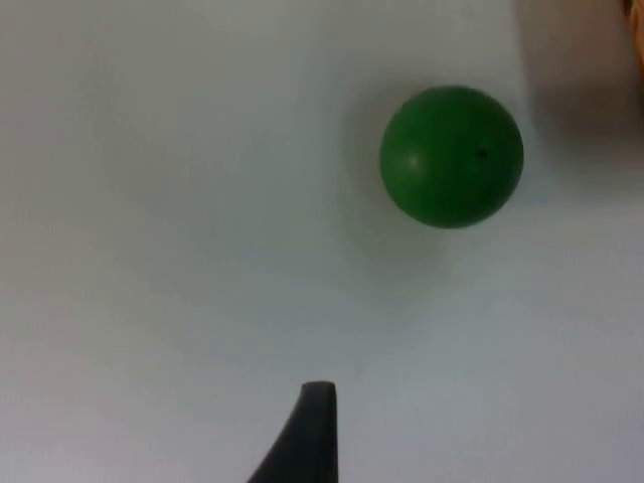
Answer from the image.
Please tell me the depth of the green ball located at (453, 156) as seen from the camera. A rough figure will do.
About 18 cm
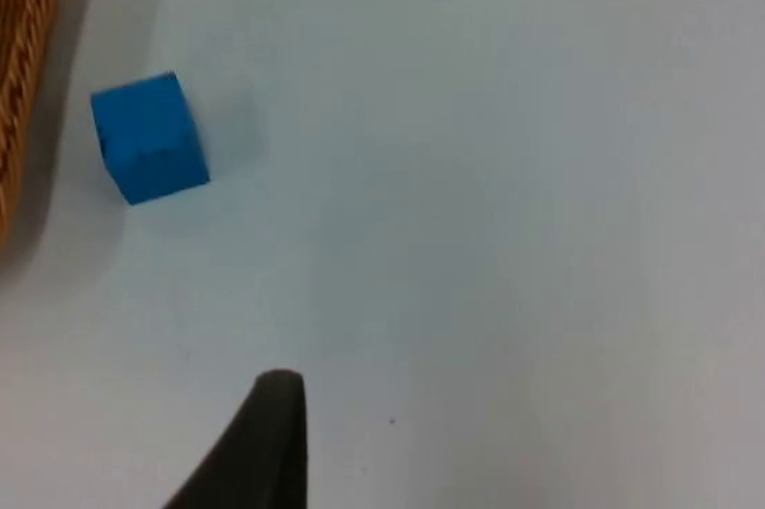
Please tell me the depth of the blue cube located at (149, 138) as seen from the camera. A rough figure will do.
About 45 cm
